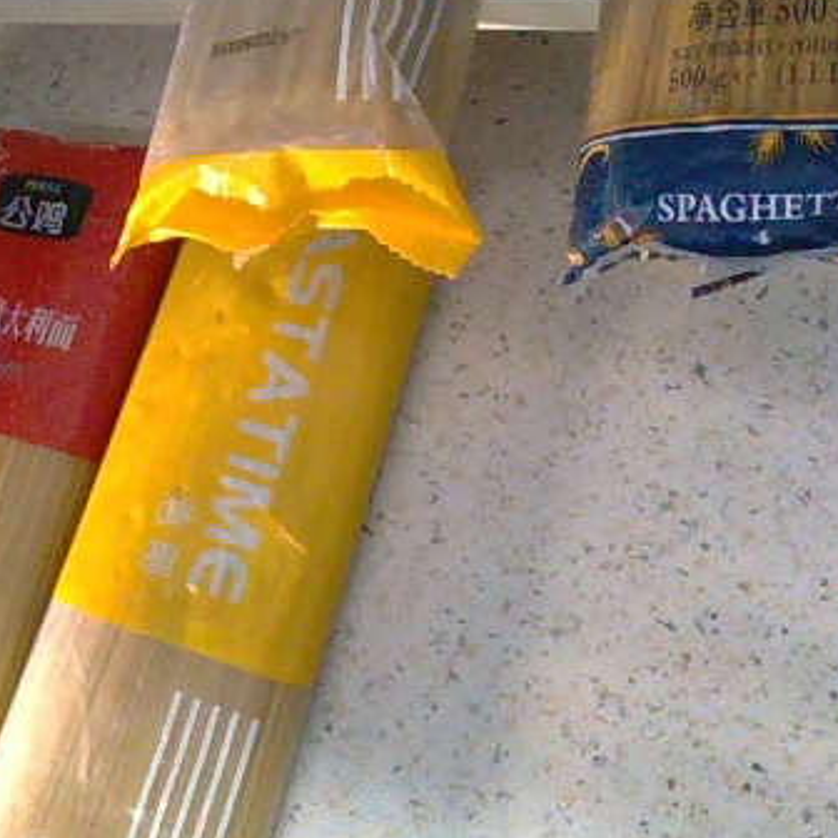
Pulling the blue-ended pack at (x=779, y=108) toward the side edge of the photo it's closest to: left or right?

right

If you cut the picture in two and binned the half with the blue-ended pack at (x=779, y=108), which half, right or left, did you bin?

right

